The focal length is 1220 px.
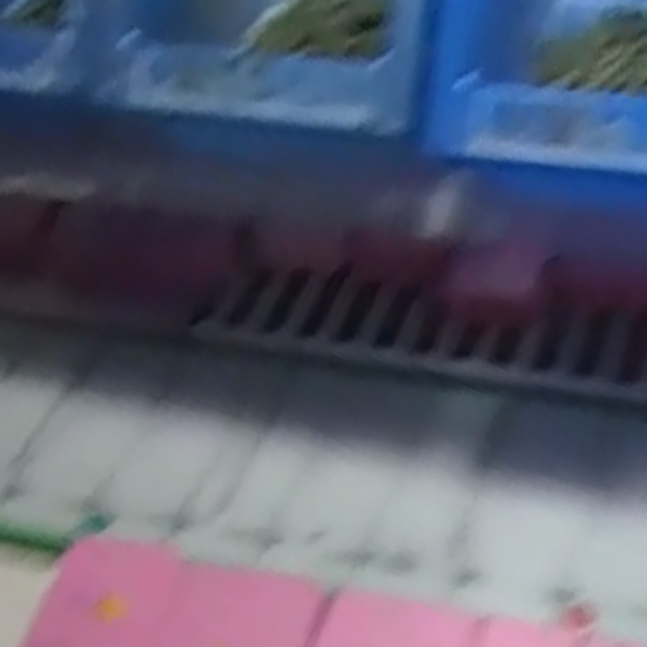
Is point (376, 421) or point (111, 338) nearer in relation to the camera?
point (376, 421)

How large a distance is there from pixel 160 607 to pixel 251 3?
0.259 metres

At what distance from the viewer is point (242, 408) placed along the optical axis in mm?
516

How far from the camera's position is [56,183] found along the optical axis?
0.481m

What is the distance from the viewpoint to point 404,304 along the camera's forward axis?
56.1 cm

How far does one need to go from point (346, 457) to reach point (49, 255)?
20.6 centimetres

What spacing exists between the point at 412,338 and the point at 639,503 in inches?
5.57

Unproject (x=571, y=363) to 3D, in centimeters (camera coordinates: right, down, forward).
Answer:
(10.8, 1.8, 52.8)

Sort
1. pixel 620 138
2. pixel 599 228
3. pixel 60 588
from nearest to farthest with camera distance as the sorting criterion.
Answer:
1. pixel 620 138
2. pixel 60 588
3. pixel 599 228

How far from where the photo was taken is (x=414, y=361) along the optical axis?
0.534 metres

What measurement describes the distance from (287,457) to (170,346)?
0.097 metres

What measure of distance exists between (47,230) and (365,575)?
27.7cm

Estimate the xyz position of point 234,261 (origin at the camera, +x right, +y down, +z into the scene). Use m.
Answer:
(-0.042, -0.028, 0.589)

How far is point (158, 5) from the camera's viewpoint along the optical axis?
1.527ft

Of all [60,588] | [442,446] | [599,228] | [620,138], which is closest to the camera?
[620,138]

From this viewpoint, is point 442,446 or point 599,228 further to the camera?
point 599,228

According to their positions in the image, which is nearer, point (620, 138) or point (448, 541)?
point (620, 138)

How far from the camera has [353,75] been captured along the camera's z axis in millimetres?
420

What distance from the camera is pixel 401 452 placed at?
486 mm

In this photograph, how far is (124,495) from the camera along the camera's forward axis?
47.9 cm

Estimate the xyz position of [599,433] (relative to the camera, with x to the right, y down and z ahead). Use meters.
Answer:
(0.110, 0.044, 0.478)

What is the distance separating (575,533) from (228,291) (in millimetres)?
219

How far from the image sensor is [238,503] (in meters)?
0.473
